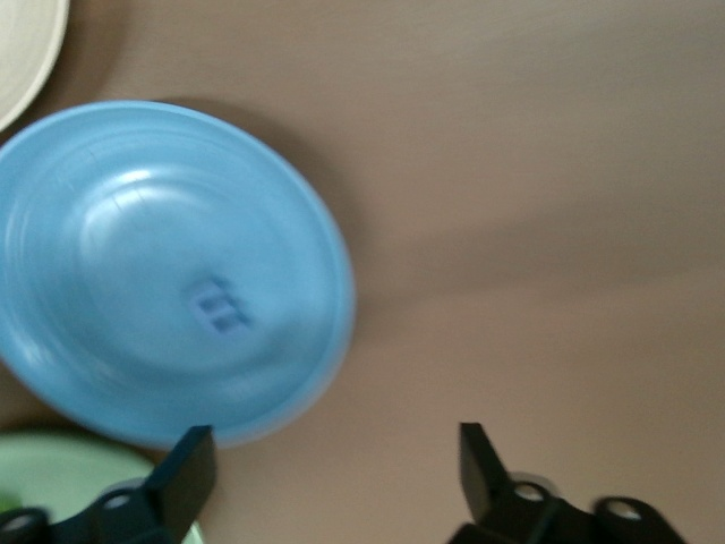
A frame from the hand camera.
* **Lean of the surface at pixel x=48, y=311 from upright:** 67 degrees
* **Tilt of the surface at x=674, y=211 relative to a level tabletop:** 0 degrees
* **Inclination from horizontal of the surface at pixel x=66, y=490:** 3 degrees
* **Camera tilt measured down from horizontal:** 68 degrees
